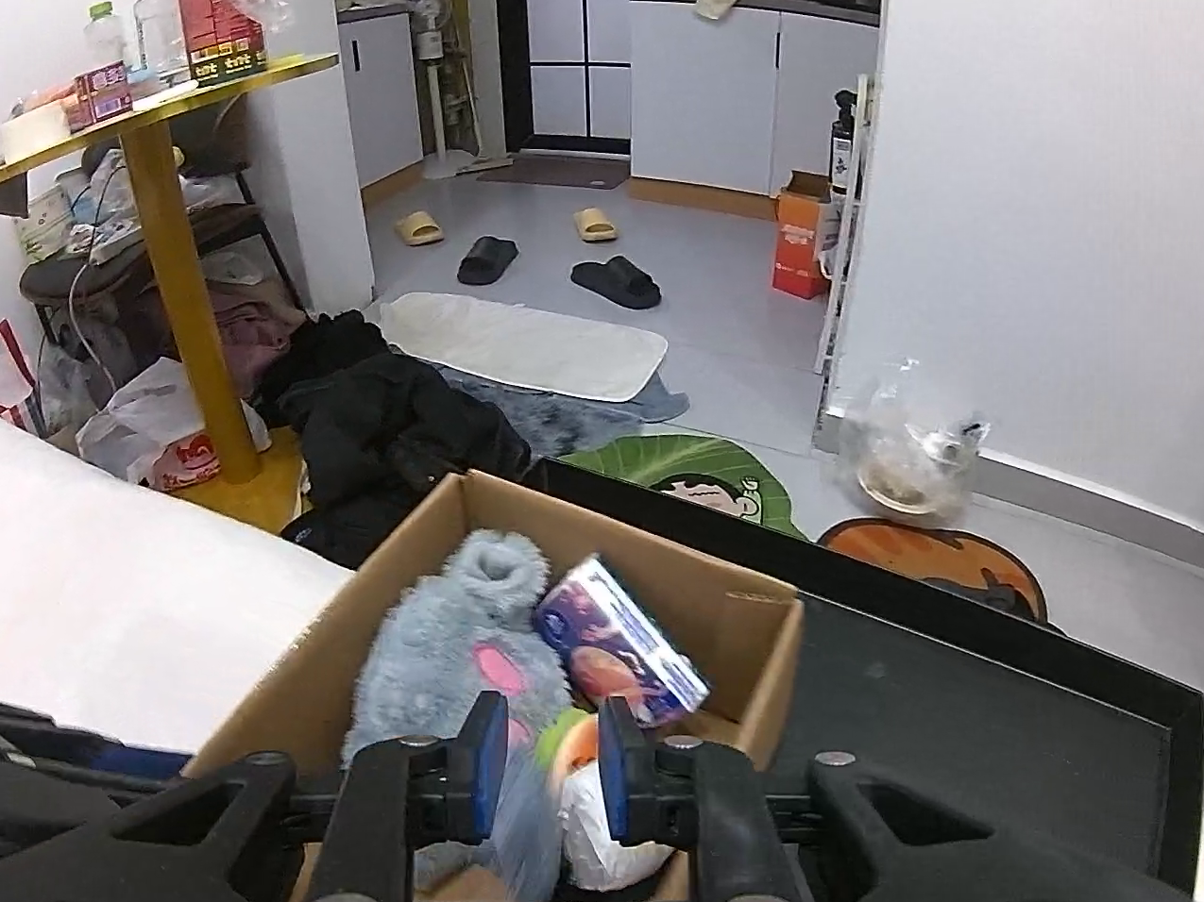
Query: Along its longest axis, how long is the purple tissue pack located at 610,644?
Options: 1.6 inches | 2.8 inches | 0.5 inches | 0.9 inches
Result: 2.8 inches
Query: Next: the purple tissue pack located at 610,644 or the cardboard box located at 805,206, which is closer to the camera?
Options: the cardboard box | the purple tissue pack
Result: the purple tissue pack
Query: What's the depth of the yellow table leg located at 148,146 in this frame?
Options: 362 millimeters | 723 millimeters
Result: 723 millimeters
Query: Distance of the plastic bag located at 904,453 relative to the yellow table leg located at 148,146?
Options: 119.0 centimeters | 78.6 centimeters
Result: 119.0 centimeters
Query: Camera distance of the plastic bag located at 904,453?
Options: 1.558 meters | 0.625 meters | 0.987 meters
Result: 0.987 meters
